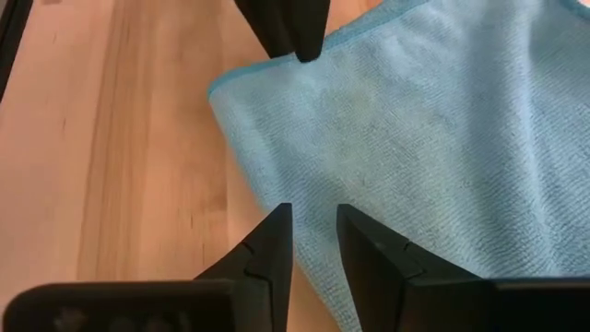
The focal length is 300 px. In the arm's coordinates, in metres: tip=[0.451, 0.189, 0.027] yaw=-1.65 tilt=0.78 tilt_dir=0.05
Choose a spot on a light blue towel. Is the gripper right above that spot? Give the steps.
Light blue towel: at (425, 128)
Going straight down, the gripper lands at: (323, 228)
Gap right in the image ~ 0.051 m
Gap up in the image ~ 0.048 m
Image right, in the arm's axes = (cos(yaw), sin(yaw)) = (cos(-1.65), sin(-1.65)) = (-0.079, -0.997)
Image up, in the arm's axes = (-sin(yaw), cos(yaw)) = (0.997, -0.079)
Move = gap right * image right + gap up * image up = 0.051 * (-0.079, -0.997) + 0.048 * (0.997, -0.079) = (0.044, -0.055) m
Goal = tip + move = (0.451, 0.189) + (0.044, -0.055) = (0.495, 0.134) m
Length of the move = sqrt(0.044**2 + (-0.055)**2) = 0.070 m
Lined up (within 0.02 m)? 0.070 >= 0.02, so no
